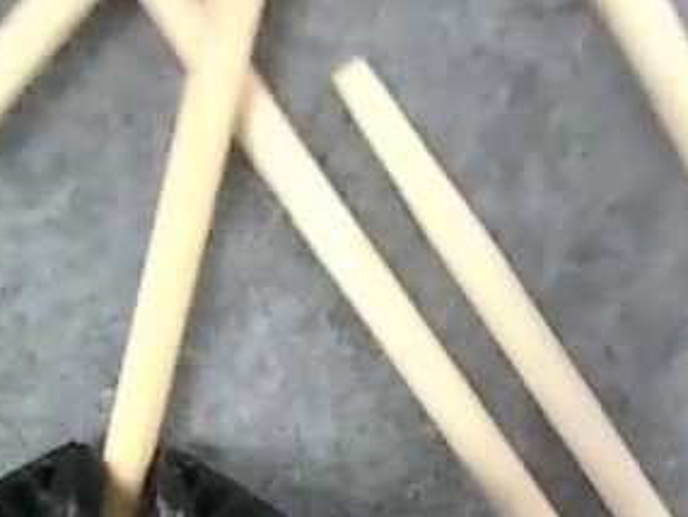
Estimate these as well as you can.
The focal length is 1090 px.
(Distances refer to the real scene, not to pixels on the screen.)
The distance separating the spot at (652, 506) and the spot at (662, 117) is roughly 4.6 cm.
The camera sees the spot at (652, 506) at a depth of 13.5 cm.
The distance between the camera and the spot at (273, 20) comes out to 11.3 cm.
